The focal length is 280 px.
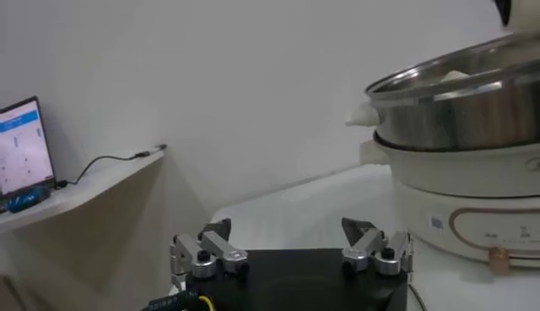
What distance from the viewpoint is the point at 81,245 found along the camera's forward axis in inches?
34.55

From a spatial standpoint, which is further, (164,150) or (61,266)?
(61,266)

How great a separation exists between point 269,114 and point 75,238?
2.417 ft

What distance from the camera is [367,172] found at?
0.68 meters

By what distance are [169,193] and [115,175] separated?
0.753 feet

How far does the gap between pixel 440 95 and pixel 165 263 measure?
87.3 cm

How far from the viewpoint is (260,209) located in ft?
2.24

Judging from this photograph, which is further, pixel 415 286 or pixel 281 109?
pixel 281 109

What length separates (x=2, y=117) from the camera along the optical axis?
2.516 ft

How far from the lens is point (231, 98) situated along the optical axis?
0.71 meters

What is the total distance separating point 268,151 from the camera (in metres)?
0.74

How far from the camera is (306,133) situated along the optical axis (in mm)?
721

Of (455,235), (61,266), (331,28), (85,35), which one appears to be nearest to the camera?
(455,235)

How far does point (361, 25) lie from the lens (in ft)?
2.09

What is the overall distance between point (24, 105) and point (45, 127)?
73mm

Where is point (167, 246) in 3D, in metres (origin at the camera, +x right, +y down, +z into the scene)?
(-0.325, 0.271, 0.852)

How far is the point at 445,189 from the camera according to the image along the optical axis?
12.22 inches

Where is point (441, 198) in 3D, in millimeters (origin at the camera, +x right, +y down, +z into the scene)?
(196, 46, 319)

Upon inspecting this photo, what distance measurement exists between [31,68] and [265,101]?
63.5cm

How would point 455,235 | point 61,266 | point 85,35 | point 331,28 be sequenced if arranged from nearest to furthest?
point 455,235 < point 331,28 < point 85,35 < point 61,266

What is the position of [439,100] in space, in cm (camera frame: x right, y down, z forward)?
(16.5, -5.7, 27.3)

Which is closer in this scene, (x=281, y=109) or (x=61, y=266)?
(x=281, y=109)

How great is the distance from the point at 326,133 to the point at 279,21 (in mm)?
294
